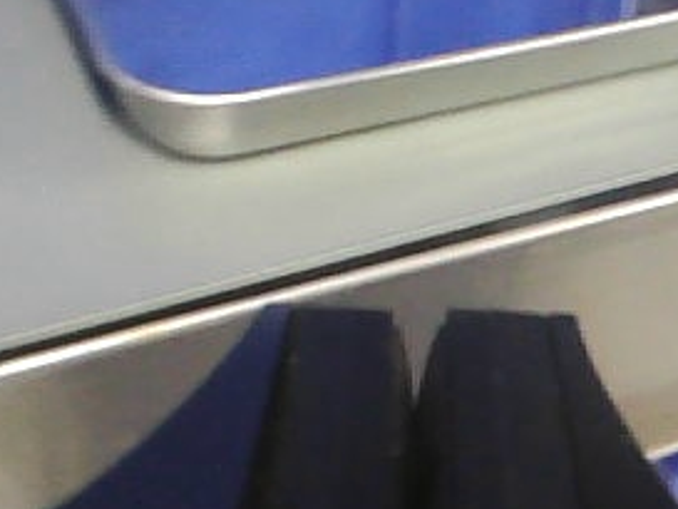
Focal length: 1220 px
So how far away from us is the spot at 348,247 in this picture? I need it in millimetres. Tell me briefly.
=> Depth: 293 millimetres.
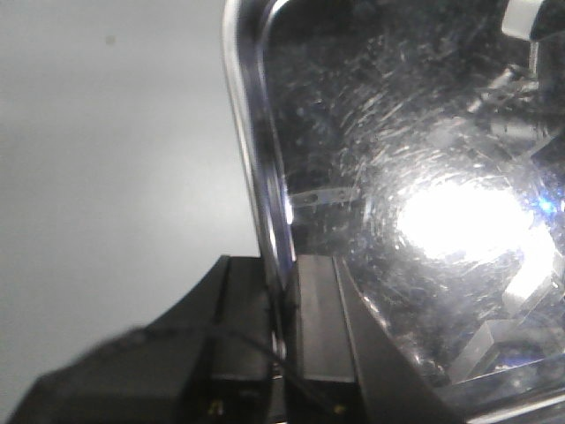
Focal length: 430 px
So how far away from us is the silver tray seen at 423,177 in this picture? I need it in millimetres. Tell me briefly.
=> Depth: 186 millimetres.
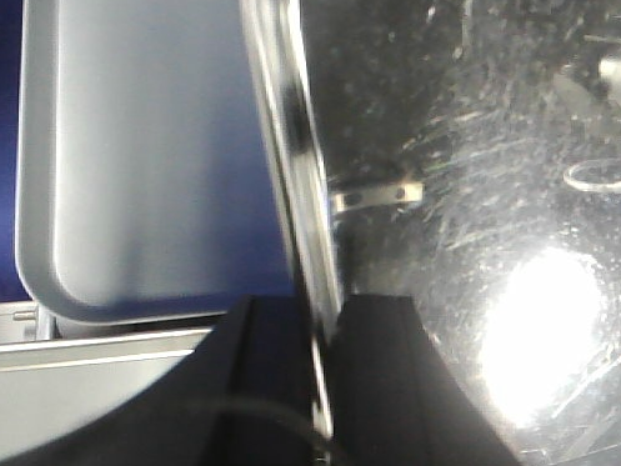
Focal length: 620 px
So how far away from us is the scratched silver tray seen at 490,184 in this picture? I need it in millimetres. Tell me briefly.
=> Depth: 134 millimetres.
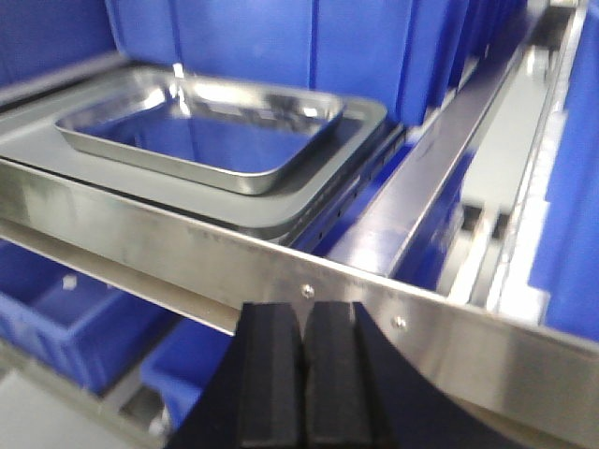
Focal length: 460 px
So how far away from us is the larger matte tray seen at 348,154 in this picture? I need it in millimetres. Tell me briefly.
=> Depth: 389 millimetres.
